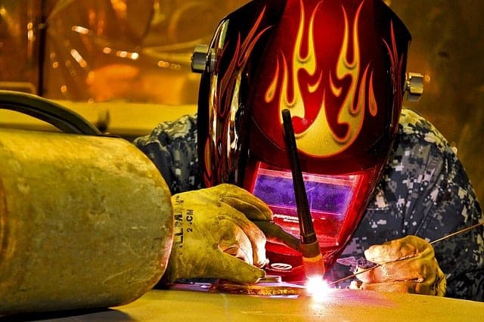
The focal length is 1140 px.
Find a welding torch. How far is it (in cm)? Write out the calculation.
Location: (303, 207)
Edges: (285, 109), (315, 277)
Apparent size = √((315 − 285)² + (277 − 109)²) = 171 px
True size ≈ 17.3 cm
Distance from the camera = focal length × true size / apparent size = 1140 × 17.3 / 171 = 115.3 cm
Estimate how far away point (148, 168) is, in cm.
93.5
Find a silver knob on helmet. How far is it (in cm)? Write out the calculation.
Location: (414, 86)
Edges: (413, 101), (415, 72)
Apparent size = √((415 − 413)² + (101 − 72)²) = 29 px
True size ≈ 3.5 cm
Distance from the camera = focal length × true size / apparent size = 1140 × 3.5 / 29 = 137.6 cm
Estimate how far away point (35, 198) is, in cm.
85.4
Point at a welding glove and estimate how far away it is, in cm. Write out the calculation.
Location: (218, 235)
Edges: (162, 278), (266, 205)
Apparent size = √((266 − 162)² + (278 − 205)²) = 127 px
True size ≈ 13.0 cm
Distance from the camera = focal length × true size / apparent size = 1140 × 13.0 / 127 = 116.7 cm
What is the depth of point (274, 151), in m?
1.28
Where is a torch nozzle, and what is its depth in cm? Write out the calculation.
Location: (312, 260)
Edges: (308, 243), (317, 276)
Apparent size = √((317 − 308)² + (276 − 243)²) = 34 px
True size ≈ 3.4 cm
Distance from the camera = focal length × true size / apparent size = 1140 × 3.4 / 34 = 114.0 cm
